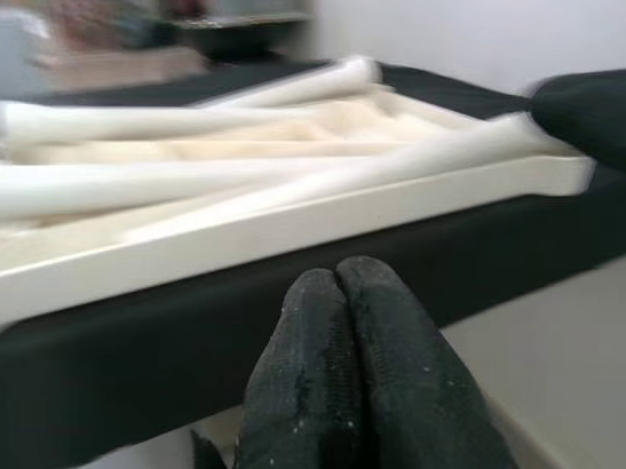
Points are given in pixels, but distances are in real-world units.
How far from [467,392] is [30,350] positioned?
0.280 meters

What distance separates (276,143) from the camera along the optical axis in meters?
0.503

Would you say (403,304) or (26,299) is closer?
(403,304)

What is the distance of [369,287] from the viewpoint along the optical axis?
8.0 centimetres

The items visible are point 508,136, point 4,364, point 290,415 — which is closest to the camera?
point 290,415

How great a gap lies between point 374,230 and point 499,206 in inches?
4.48

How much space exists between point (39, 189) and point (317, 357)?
0.309 metres

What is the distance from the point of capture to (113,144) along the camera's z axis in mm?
506

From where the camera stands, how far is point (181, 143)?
0.516m

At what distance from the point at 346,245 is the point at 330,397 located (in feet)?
0.926

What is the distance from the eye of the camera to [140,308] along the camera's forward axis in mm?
295

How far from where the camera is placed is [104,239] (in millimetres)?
312

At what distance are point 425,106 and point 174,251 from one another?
0.455 metres

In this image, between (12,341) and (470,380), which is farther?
(12,341)

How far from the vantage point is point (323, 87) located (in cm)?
62.2

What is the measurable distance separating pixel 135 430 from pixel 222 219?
0.154 m

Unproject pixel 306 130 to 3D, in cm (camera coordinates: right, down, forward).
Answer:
(-0.9, -12.9, 58.0)

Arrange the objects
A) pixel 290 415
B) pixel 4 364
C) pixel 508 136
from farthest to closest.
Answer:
pixel 508 136 → pixel 4 364 → pixel 290 415

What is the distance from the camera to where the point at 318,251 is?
0.334 meters

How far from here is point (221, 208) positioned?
1.061ft

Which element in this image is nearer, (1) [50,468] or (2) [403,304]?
(2) [403,304]

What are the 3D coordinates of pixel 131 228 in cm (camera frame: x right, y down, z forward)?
(-12.5, -0.4, 31.9)

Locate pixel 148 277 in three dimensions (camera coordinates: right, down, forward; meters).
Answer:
(-0.104, 0.027, 0.294)
